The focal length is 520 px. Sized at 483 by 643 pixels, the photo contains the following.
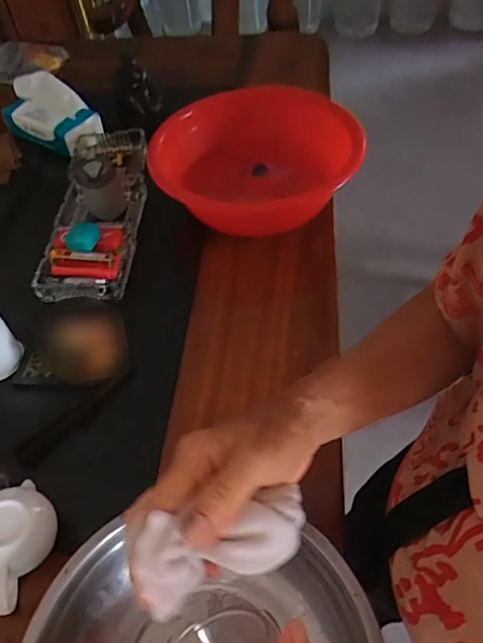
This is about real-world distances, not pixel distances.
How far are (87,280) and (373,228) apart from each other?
64.24 inches

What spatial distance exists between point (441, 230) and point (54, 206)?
5.879 feet

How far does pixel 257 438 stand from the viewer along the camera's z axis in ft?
0.92

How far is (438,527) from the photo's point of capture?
37.4 centimetres

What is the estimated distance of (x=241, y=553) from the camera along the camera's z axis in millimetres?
261

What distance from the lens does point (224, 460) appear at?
0.903 ft

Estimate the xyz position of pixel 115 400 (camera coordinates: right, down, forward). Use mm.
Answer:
(-146, 92, 598)

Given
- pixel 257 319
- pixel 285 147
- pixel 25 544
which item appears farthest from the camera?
pixel 285 147

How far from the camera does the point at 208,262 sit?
73.5 centimetres

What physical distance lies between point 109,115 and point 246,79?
1.127 feet

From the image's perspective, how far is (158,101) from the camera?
975 mm

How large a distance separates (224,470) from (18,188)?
761 millimetres

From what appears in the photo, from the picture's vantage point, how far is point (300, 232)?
0.75m

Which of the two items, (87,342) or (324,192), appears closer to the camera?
(87,342)

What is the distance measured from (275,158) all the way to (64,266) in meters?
0.38

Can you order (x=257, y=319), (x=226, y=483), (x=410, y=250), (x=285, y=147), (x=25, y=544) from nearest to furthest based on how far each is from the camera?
(x=226, y=483) < (x=25, y=544) < (x=257, y=319) < (x=285, y=147) < (x=410, y=250)

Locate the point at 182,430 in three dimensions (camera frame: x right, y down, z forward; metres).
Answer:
(-0.064, 0.118, 0.561)

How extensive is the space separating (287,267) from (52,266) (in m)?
0.32

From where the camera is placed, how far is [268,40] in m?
1.14

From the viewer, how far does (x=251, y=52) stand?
3.616 ft

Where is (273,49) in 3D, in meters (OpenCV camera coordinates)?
(0.070, -0.602, 1.141)

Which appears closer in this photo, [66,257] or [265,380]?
[265,380]

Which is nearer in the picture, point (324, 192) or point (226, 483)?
point (226, 483)
